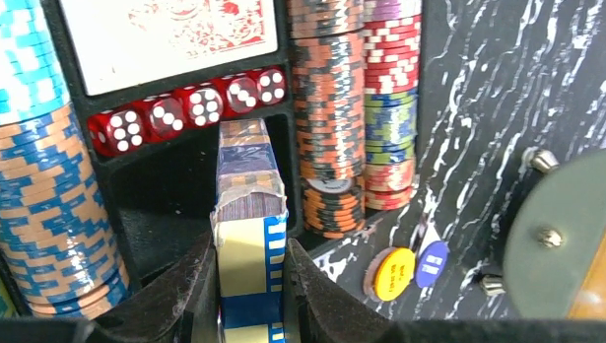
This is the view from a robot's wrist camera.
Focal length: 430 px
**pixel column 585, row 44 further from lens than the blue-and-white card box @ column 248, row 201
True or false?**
true

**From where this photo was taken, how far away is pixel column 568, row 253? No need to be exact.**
about 448 mm

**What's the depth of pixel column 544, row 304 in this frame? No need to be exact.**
about 455 mm

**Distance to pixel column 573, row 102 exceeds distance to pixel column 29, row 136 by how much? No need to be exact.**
about 433 mm

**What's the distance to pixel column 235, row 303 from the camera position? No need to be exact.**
about 126 mm

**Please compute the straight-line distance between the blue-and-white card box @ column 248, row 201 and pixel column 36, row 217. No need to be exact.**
about 72 mm

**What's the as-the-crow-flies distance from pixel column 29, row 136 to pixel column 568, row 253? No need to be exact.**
about 484 mm

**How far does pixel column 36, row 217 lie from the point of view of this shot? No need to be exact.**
about 130 mm

